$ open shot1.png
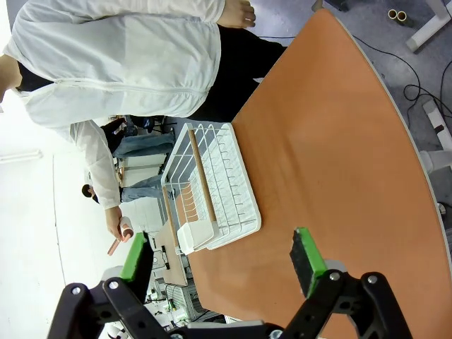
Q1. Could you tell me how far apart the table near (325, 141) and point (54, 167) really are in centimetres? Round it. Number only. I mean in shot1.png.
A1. 404

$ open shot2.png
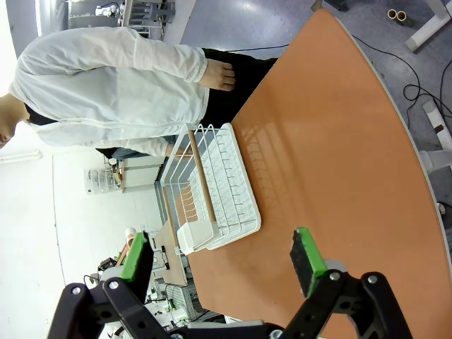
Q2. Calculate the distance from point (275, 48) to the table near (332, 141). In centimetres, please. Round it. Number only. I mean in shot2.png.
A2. 156

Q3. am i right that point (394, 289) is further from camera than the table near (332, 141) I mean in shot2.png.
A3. No

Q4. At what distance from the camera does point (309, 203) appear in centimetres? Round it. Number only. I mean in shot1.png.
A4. 49

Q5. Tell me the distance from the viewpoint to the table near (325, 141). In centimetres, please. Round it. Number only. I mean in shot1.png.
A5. 44

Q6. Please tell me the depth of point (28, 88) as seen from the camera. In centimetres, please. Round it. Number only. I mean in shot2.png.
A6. 52

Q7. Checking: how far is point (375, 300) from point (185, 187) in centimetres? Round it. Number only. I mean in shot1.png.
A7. 118

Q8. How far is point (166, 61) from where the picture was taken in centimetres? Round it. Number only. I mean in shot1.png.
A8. 60

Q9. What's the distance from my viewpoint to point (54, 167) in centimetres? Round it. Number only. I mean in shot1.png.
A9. 333

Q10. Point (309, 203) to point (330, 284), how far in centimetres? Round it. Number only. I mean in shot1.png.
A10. 42

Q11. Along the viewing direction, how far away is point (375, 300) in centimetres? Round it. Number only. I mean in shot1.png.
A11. 8

